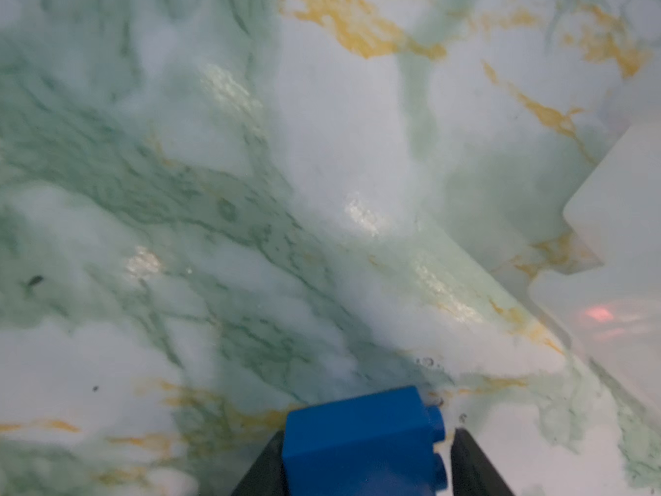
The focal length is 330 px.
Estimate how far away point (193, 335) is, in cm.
8.6
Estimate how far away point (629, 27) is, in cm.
8.6
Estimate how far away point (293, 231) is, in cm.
8.4
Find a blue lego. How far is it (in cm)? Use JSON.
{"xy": [364, 467], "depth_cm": 8.4}
